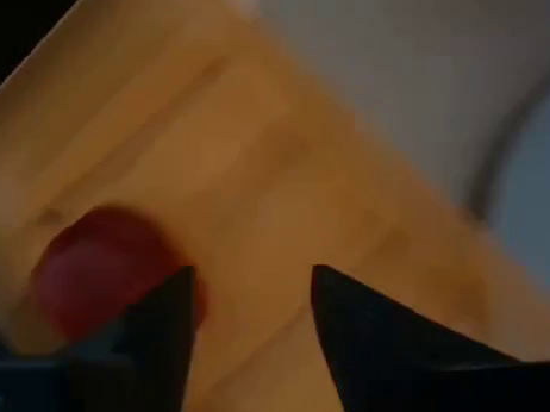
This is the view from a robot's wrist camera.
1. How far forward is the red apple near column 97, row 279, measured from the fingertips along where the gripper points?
Close to 6.6 cm.
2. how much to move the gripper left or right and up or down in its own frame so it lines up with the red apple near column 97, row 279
Move the gripper 7.1 cm to the left and 3.6 cm down.
